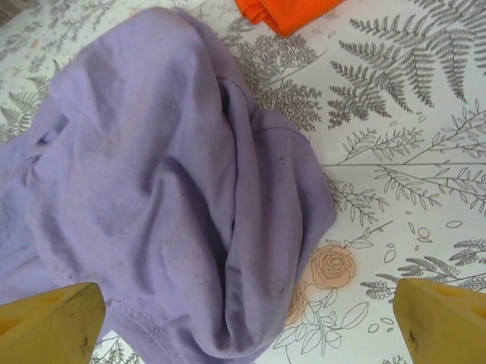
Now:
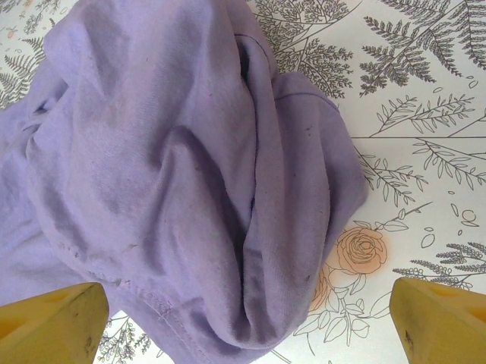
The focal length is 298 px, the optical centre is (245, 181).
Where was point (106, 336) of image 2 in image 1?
[96, 357]
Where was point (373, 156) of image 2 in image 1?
[340, 181]
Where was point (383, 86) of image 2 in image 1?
[348, 120]
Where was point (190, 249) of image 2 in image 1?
[177, 268]
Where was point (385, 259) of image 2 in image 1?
[353, 274]
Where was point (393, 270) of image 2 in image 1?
[361, 283]
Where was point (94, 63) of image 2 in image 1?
[94, 102]
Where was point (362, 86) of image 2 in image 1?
[330, 120]
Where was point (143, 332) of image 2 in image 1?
[133, 351]
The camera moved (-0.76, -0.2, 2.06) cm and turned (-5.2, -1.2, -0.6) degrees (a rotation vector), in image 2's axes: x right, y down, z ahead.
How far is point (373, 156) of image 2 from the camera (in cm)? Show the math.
Match in image 1: (340, 181)
Lens distortion: small
With the camera's turn undone = (340, 181) rotated by (5.2, 1.2, 0.6) degrees = (347, 155)
Shift in x = 347 − 373 = -26 px
Pixels from centre = 347 − 245 = 102 px
Depth = (focal length × move right − pixels from centre × move ahead) / shift = (298 × (-0.76) − 102 × 2.06) / (-26) = (-226.48 − 210.12) / (-26) = -436.6 / (-26) = 16.8 cm
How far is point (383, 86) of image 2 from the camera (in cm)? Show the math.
Match in image 1: (348, 120)
Lens distortion: small
With the camera's turn undone = (348, 120) rotated by (5.2, 1.2, 0.6) degrees = (358, 92)
Shift in x = 358 − 383 = -25 px
Pixels from centre = 358 − 245 = 113 px
Depth = (focal length × move right − pixels from centre × move ahead) / shift = (298 × (-0.76) − 113 × 2.06) / (-25) = (-226.48 − 232.78) / (-25) = -459.26 / (-25) = 18.4 cm
